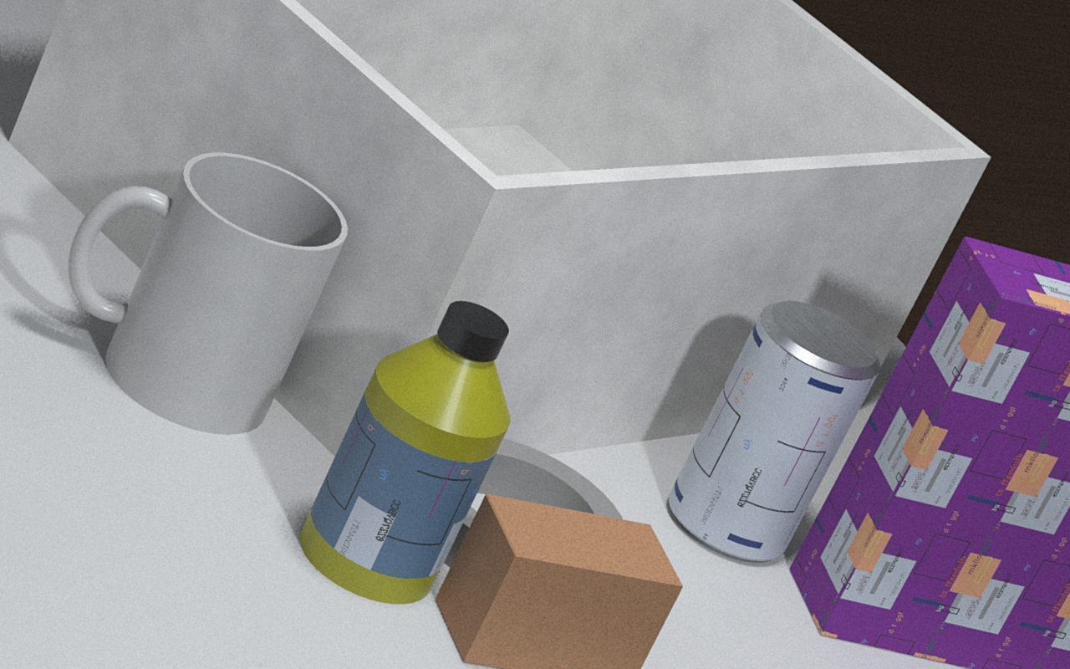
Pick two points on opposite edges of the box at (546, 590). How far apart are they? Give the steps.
Physical size ~ 10.4 cm
Edges: (448, 572), (668, 614)
Apparent size = sqrt((668 - 448)**2 + (614 - 572)**2) = 224 px
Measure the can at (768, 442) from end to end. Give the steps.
Physical size ~ 13.4 cm
Edges: (714, 550), (834, 313)
Apparent size = sqrt((834 - 714)**2 + (550 - 313)**2) = 266 px
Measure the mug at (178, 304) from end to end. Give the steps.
Physical size ~ 13.1 cm
Edges: (136, 401), (245, 156)
Apparent size = sqrt((245 - 136)**2 + (401 - 156)**2) = 268 px
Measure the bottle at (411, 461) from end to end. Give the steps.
Physical size ~ 14.6 cm
Edges: (351, 591), (484, 307)
Apparent size = sqrt((484 - 351)**2 + (591 - 307)**2) = 314 px
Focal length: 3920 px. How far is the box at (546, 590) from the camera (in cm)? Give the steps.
Distance = focal length * physical size / apparent size = 3920 * 10.4 / 224 = 182.0 cm
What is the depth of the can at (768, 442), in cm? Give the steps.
Distance = focal length * physical size / apparent size = 3920 * 13.4 / 266 = 197.5 cm
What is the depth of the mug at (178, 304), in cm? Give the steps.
Distance = focal length * physical size / apparent size = 3920 * 13.1 / 268 = 191.6 cm
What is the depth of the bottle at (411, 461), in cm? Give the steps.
Distance = focal length * physical size / apparent size = 3920 * 14.6 / 314 = 182.3 cm
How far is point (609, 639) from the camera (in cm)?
181.6
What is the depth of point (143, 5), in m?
1.981
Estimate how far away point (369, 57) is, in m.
2.202
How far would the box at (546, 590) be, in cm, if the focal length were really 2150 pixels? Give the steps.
Distance = focal length * physical size / apparent size = 2150 * 10.4 / 224 = 99.8 cm
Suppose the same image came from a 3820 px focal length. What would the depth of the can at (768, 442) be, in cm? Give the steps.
Distance = focal length * physical size / apparent size = 3820 * 13.4 / 266 = 192.4 cm
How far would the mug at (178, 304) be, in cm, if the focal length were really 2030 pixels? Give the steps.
Distance = focal length * physical size / apparent size = 2030 * 13.1 / 268 = 99.2 cm
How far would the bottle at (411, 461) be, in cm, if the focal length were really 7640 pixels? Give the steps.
Distance = focal length * physical size / apparent size = 7640 * 14.6 / 314 = 355.2 cm
